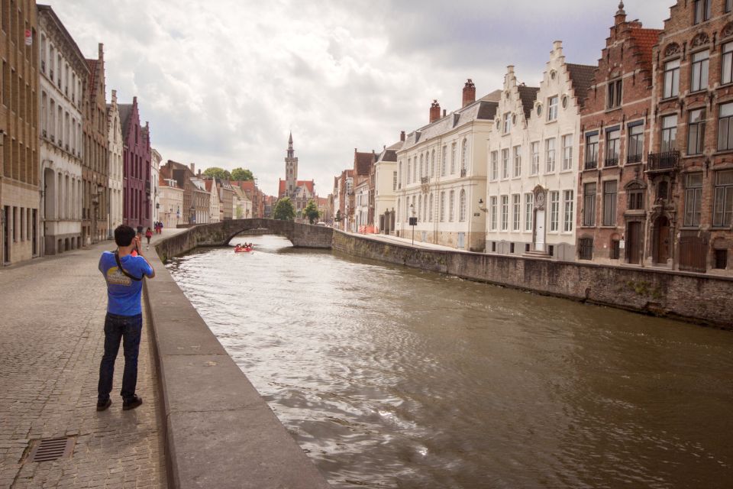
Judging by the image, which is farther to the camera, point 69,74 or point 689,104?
point 69,74

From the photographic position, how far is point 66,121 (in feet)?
96.5

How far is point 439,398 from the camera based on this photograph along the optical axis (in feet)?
29.9

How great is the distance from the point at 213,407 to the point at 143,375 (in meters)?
2.47

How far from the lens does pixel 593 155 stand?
27.8 m

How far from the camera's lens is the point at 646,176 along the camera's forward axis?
24172 mm

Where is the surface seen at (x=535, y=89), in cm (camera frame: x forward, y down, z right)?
(3625, -926, 1013)

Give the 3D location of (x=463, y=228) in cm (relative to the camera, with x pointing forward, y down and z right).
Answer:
(4016, -109, 641)

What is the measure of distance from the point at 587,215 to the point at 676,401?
19.6 metres

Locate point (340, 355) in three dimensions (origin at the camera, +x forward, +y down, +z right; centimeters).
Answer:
(1179, 216, -51)

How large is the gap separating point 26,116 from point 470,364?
19.3 metres

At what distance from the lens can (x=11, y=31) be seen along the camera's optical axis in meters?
20.4

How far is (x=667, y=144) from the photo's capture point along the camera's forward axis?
23391 mm

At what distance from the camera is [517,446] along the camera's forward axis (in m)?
7.26

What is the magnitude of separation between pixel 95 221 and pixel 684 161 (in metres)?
31.0

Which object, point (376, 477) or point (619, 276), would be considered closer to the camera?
point (376, 477)

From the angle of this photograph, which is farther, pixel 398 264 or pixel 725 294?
pixel 398 264

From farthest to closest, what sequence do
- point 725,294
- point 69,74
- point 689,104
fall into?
1. point 69,74
2. point 689,104
3. point 725,294

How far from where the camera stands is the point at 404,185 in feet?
181

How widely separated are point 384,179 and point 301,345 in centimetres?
5111

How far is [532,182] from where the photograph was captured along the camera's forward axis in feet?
107

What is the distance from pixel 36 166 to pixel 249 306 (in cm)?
1167

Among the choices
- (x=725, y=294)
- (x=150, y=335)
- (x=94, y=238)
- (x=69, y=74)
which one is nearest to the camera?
(x=150, y=335)
